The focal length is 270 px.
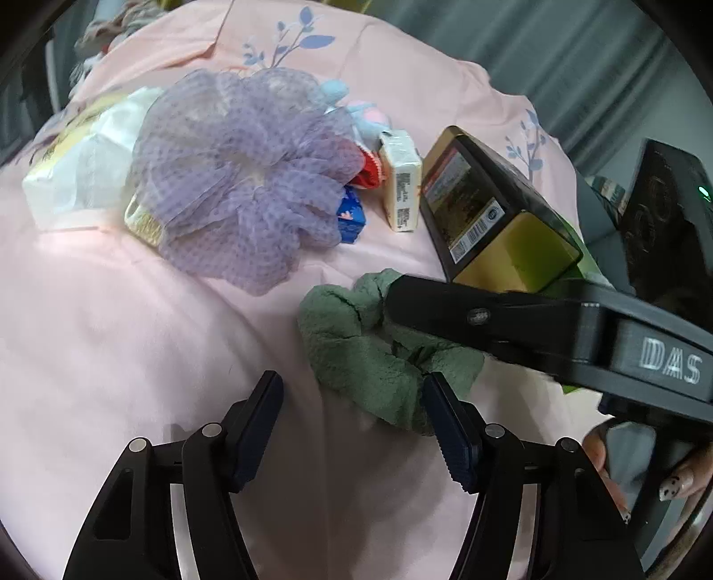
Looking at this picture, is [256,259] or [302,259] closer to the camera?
[256,259]

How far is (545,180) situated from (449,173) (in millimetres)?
483

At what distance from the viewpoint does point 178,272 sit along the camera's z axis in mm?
126

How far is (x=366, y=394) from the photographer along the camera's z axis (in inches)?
4.67

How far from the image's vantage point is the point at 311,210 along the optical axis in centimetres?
13.2

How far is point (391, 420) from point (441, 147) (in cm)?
24.9

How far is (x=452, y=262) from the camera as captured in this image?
20.9 cm

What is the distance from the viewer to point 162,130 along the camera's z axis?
7.7cm

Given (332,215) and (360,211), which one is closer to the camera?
(332,215)

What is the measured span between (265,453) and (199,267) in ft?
0.32

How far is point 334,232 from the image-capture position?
0.15 metres

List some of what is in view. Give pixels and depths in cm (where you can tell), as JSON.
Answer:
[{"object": "black-and-gold tin", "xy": [499, 209], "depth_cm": 16.5}, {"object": "cream box", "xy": [401, 179], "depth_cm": 17.5}, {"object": "pink sheet", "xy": [134, 335], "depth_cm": 10.0}, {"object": "crumpled green fleece cloth", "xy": [357, 352], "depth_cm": 12.2}, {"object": "purple mesh pouf", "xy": [240, 179]}]

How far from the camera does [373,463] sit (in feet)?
0.38

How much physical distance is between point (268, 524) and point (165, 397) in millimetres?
70

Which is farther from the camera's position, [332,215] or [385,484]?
[332,215]

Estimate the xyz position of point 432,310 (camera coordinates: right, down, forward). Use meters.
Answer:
(0.025, 0.002, 0.086)

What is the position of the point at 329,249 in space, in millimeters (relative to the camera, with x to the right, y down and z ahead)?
(-16, -37, 180)

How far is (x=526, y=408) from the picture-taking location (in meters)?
0.18
